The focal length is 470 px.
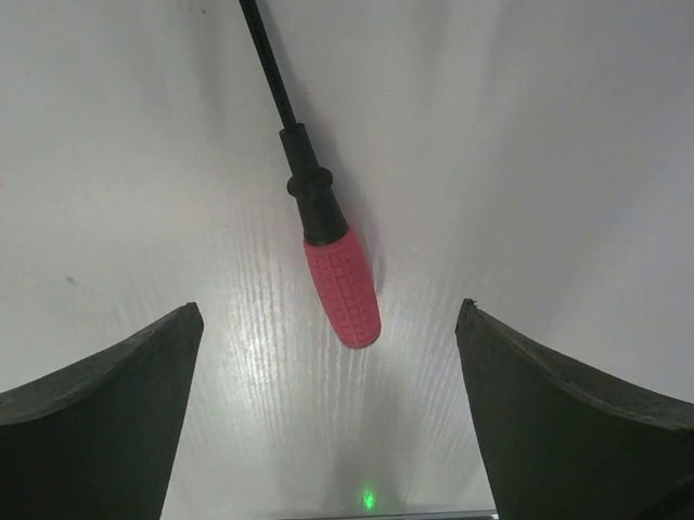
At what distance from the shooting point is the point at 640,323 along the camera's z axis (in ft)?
0.792

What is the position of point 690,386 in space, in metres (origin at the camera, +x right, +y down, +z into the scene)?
(0.203, 0.075, 0.280)

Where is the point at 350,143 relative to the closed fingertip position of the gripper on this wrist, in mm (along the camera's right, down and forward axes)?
(7, -58, 17)

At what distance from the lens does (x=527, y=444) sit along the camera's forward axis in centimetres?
9.7

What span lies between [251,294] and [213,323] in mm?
26

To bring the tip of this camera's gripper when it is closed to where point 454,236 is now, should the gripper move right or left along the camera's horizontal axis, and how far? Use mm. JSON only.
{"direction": "right", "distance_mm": 51}

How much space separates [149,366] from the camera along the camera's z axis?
0.342 feet

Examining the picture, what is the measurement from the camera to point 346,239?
177 mm

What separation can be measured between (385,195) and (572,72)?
7.5 cm

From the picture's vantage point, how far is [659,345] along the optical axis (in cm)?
25.4

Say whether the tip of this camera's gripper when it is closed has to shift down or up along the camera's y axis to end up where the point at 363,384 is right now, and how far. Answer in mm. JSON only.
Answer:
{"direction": "down", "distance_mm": 51}

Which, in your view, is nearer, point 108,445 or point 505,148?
point 108,445

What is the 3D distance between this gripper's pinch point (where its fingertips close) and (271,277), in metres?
0.061

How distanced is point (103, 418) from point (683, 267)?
0.797ft

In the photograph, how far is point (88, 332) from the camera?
0.706 feet

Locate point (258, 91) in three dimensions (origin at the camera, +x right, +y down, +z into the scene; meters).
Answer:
(-0.029, -0.055, 0.152)

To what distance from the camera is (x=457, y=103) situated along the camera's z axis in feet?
0.526

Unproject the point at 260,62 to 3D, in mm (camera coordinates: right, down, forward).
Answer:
(-27, -62, 144)

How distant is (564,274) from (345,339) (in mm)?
105

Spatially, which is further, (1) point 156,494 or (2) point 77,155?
(2) point 77,155

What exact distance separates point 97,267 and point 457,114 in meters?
0.155

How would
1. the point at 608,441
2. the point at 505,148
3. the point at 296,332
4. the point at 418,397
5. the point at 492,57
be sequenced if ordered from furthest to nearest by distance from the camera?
1. the point at 418,397
2. the point at 296,332
3. the point at 505,148
4. the point at 492,57
5. the point at 608,441

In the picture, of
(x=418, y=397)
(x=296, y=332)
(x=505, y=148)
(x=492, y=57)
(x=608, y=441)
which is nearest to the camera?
(x=608, y=441)

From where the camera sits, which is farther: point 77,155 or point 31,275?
point 31,275

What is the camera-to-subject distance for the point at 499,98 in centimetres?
16.1

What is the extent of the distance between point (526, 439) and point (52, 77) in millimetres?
168

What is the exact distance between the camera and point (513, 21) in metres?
0.145
